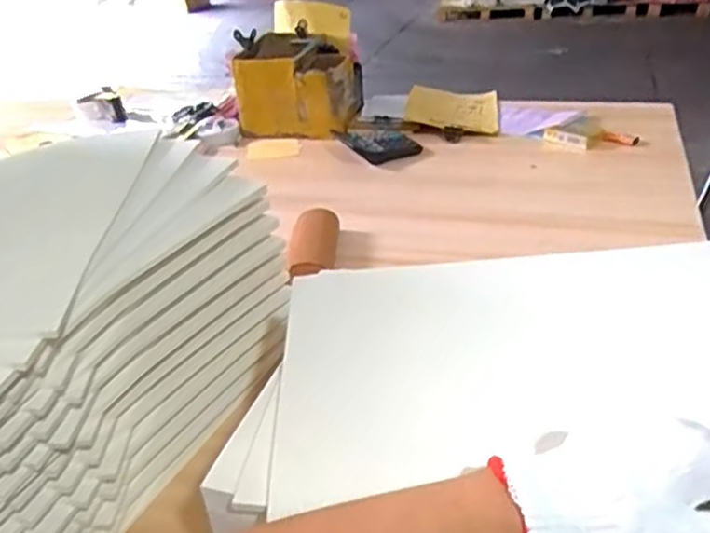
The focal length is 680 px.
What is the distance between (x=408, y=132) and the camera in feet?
4.277

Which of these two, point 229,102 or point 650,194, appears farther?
point 229,102

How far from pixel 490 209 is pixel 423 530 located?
80.1 centimetres

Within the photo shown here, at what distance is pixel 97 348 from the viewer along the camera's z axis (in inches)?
19.47

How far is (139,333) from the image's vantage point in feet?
1.774

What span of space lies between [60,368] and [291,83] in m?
0.962

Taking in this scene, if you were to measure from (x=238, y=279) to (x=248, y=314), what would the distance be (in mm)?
43

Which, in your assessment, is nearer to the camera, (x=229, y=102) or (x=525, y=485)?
(x=525, y=485)

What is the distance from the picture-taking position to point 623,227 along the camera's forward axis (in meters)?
0.970

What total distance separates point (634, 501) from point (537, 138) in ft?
3.331

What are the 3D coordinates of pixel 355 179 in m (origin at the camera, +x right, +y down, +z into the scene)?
(0.001, -0.149, 1.155)

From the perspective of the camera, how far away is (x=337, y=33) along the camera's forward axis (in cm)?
149.8

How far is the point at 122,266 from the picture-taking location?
0.510 meters

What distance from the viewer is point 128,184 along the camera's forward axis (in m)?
0.620

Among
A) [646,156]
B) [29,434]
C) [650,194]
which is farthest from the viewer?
[646,156]

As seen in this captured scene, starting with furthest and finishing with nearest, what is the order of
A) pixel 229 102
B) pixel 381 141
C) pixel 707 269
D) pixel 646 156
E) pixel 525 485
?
pixel 229 102 → pixel 381 141 → pixel 646 156 → pixel 707 269 → pixel 525 485

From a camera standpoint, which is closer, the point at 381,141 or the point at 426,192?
the point at 426,192

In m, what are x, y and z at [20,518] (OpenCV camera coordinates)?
(-0.232, 0.175, 0.470)

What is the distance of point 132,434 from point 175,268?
141 millimetres

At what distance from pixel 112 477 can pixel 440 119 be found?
3.182 feet

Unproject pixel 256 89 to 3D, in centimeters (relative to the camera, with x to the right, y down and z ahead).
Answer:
(-19.5, -34.9, 133.6)

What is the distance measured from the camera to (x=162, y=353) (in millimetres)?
574

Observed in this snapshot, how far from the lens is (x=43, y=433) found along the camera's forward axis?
1.497ft
